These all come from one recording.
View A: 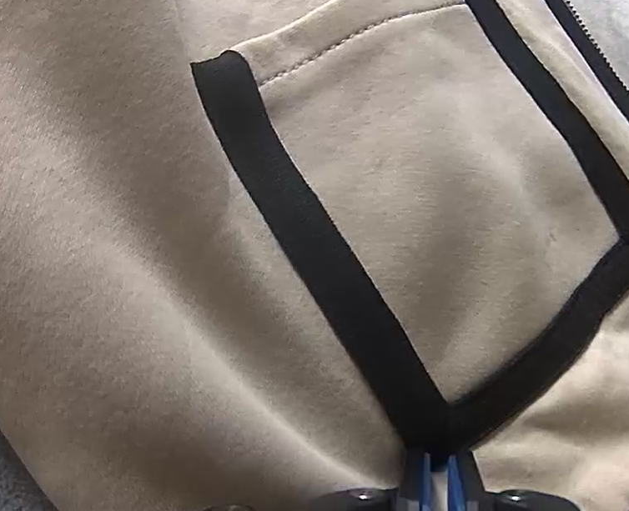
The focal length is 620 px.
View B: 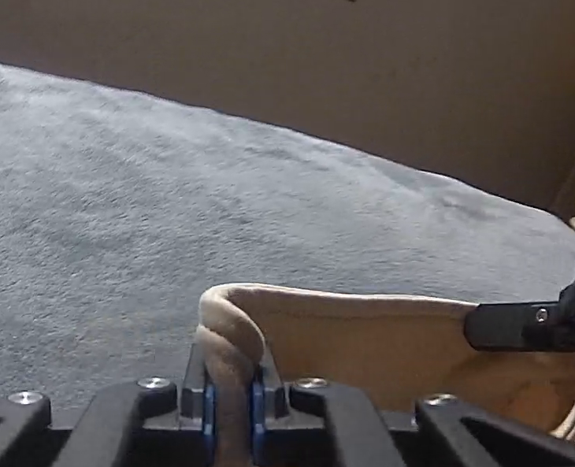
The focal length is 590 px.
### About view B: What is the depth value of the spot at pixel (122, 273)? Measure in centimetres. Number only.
36

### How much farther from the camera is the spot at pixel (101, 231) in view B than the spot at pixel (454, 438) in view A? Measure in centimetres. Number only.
24

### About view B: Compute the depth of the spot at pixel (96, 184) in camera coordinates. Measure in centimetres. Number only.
44

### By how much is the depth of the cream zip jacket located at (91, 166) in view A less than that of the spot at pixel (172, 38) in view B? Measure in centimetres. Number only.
113

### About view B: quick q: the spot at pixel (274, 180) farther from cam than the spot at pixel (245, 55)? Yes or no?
no

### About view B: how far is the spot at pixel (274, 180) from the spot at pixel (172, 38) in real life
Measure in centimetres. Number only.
83

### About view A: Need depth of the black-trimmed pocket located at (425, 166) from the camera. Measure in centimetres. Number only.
18

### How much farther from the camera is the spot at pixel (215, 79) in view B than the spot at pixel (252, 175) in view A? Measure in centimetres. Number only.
117

